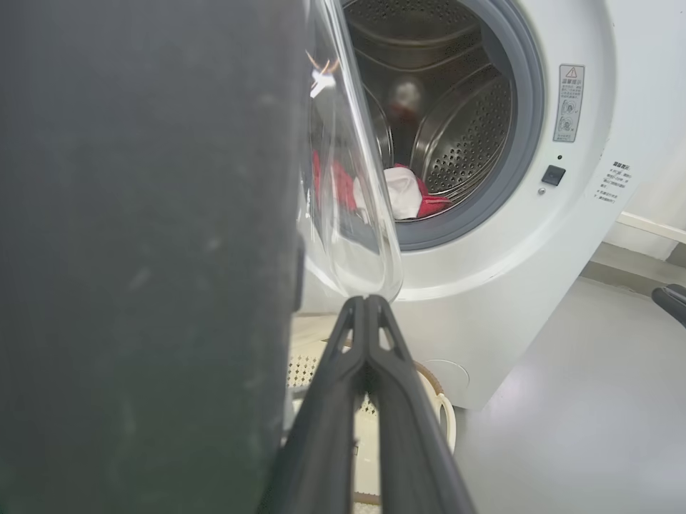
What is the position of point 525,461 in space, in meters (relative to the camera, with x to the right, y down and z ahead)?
(0.328, 0.369, 0.580)

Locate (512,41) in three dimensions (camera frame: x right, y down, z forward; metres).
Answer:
(0.176, -0.224, 0.353)

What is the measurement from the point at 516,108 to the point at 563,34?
0.080m

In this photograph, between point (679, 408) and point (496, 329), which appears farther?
point (679, 408)

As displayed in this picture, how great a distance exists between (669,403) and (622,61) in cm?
88.2

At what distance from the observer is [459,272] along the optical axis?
19.49 inches

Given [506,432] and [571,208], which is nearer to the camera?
[571,208]

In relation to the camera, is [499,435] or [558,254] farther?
[499,435]

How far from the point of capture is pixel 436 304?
51.1cm

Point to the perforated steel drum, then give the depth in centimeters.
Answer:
(469, 128), 70.9 centimeters

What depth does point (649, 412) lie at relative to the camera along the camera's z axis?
728mm

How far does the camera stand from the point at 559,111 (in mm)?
376

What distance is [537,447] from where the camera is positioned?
1.986 ft

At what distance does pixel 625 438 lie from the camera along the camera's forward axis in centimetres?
65.5

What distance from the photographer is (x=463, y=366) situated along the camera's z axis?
56.7 centimetres

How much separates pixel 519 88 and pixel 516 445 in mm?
599

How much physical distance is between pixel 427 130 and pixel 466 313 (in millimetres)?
416

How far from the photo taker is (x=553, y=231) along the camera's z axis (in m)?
0.426
